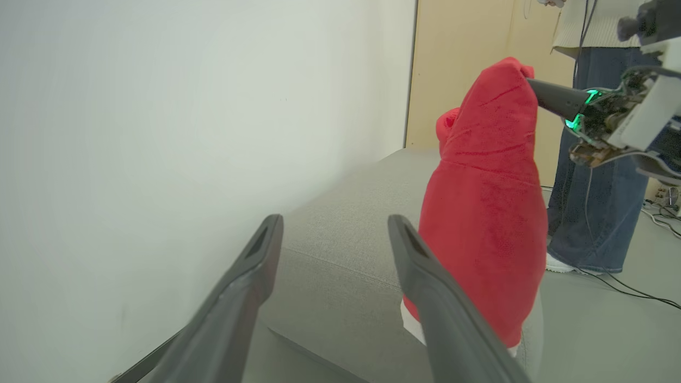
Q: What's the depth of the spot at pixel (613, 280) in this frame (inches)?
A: 32.4 inches
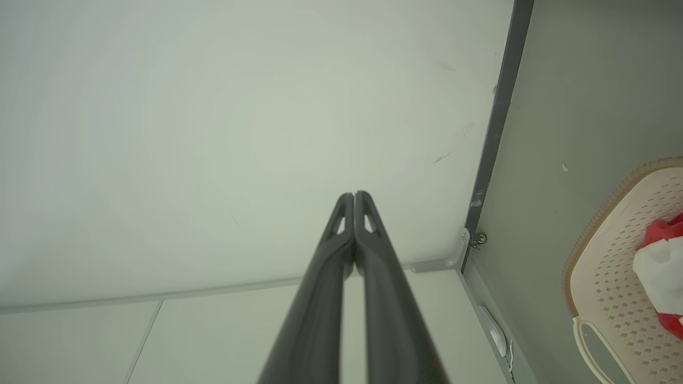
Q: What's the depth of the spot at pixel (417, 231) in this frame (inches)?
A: 38.3 inches
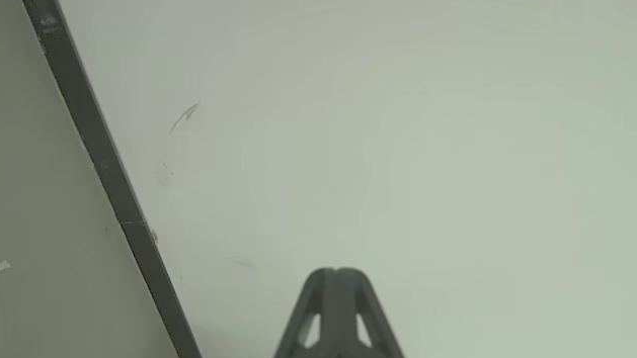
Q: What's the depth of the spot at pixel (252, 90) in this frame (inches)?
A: 28.1 inches
